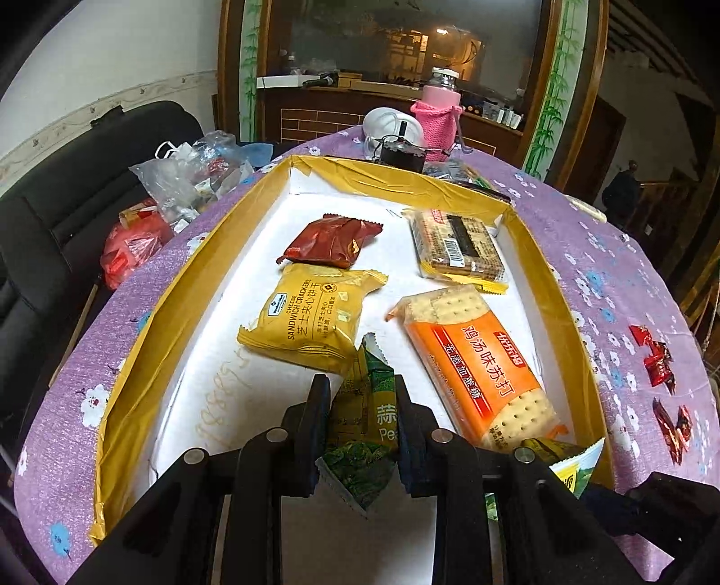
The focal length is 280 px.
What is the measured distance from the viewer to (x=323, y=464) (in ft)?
0.282

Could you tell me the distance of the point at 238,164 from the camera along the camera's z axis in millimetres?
826

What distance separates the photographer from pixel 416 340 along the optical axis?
148 mm

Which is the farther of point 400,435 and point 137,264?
point 137,264

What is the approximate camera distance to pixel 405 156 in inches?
11.39

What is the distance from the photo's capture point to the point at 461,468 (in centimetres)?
6.2

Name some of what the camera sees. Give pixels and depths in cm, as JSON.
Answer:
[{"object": "pink-sleeved bottle", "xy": [434, 122], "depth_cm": 37.2}, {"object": "brown biscuit pack", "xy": [457, 245], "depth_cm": 20.1}, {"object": "orange cracker pack", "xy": [477, 365], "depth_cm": 13.3}, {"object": "yellow sandwich-cracker pack", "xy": [311, 315], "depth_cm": 12.5}, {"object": "red-brown packet", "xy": [333, 241], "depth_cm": 17.3}, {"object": "green pea packet", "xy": [365, 419], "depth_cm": 9.7}]

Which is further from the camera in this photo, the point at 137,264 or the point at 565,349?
the point at 137,264

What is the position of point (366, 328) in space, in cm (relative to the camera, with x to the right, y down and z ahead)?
(0.6, 1.1, 16.2)

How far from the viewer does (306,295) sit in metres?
0.132

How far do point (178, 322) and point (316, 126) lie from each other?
122.4 centimetres

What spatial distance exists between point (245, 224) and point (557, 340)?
232mm

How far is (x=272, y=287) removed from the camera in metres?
0.174

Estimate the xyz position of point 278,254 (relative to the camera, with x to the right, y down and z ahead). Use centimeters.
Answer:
(-5.7, -4.1, 19.5)

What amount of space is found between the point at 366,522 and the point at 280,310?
106 mm

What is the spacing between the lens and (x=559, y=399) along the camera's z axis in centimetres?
13.2

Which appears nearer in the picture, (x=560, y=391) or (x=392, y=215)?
(x=560, y=391)
